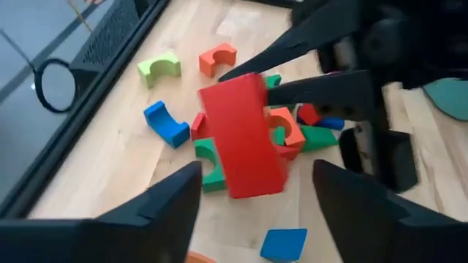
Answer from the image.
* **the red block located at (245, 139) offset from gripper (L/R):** 0.2 inches to the left
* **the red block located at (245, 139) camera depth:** 4.6 inches
